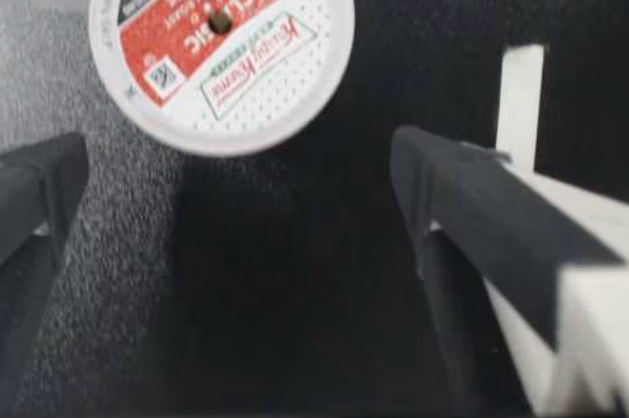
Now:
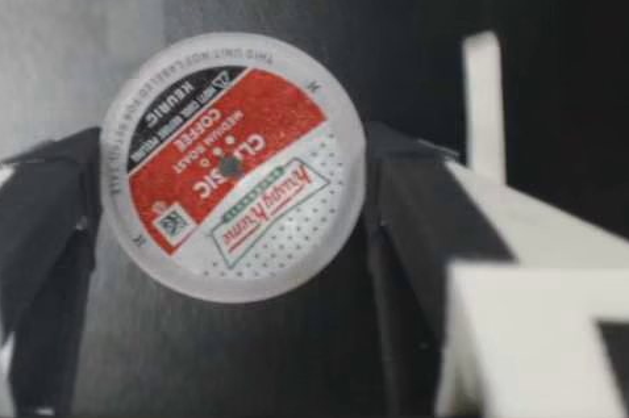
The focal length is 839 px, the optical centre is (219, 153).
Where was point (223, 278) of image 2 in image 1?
moved
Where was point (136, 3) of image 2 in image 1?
out of view
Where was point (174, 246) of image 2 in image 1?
moved
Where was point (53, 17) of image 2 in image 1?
out of view
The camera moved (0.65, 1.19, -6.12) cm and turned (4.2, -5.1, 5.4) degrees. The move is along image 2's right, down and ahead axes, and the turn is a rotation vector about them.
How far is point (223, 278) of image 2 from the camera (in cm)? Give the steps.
In image 1: it moved, so can't triangulate
Estimated depth ≈ 12.3 cm
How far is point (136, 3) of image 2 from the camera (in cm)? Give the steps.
In image 1: out of view, so can't triangulate
Estimated depth ≈ 26.6 cm
